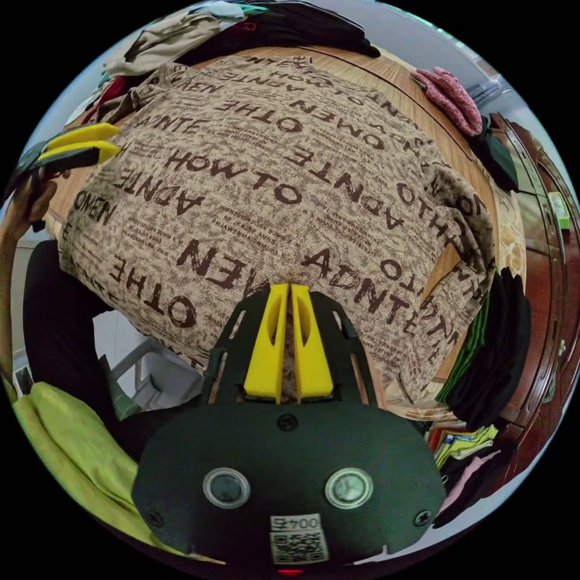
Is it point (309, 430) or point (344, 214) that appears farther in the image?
point (344, 214)

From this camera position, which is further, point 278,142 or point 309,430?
point 278,142

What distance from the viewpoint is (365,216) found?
195 millimetres

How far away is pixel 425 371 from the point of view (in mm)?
226

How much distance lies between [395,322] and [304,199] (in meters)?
0.197

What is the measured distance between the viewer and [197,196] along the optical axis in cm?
16.5

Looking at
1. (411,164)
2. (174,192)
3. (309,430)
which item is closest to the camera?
(309,430)

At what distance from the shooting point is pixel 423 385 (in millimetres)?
231

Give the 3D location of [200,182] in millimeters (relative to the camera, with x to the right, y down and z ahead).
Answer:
(-107, -135, 164)

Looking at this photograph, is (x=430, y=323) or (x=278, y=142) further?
(x=430, y=323)

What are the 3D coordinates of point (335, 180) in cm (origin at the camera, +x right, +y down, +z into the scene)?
(6.1, -14.8, 18.9)

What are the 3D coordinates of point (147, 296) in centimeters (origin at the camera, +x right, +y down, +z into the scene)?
(-17.2, 0.4, 16.4)

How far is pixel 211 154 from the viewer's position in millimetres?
163

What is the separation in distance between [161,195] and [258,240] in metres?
0.147

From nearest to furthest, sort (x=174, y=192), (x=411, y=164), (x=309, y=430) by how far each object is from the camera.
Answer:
(x=309, y=430), (x=174, y=192), (x=411, y=164)

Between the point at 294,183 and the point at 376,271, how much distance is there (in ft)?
0.494

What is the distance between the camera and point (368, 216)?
19.5 cm

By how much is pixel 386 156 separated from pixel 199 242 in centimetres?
30.4

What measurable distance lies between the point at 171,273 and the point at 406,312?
0.298 m

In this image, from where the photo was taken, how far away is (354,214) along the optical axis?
0.193 m

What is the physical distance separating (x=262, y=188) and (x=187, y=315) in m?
0.173

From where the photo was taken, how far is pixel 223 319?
178 millimetres

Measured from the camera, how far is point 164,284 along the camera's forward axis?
164 mm
